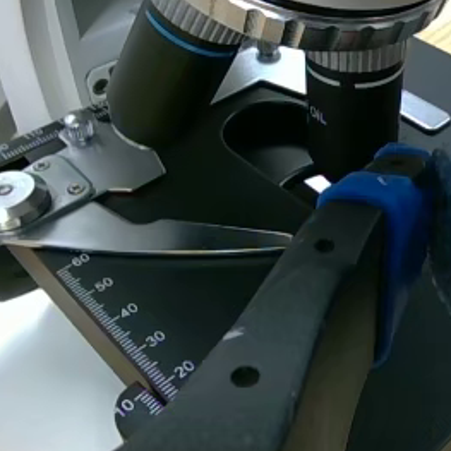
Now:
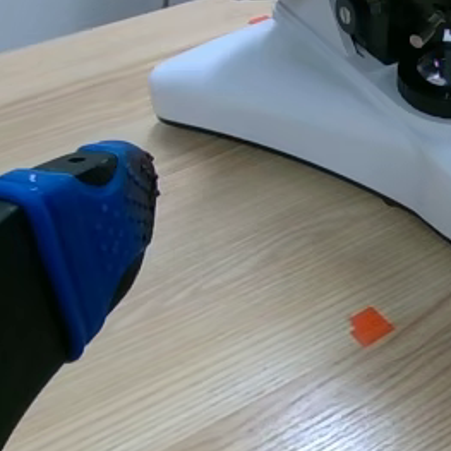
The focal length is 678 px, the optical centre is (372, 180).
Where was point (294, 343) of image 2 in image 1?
out of view
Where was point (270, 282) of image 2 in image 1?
out of view
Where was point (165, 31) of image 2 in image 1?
out of view
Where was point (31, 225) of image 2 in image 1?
on the gripper
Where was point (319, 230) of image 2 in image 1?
out of view
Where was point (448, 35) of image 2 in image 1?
hidden
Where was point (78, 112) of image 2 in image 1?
out of view
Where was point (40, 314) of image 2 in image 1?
on the gripper
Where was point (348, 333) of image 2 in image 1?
out of view
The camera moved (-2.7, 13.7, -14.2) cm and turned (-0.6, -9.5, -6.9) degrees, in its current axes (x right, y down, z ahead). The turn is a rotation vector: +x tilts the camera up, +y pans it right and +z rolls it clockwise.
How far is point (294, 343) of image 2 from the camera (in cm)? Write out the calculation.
In image 1: out of view, so can't triangulate
Depth ≈ 34.4 cm
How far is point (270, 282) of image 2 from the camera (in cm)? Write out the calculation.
In image 1: out of view, so can't triangulate
Depth ≈ 37.4 cm
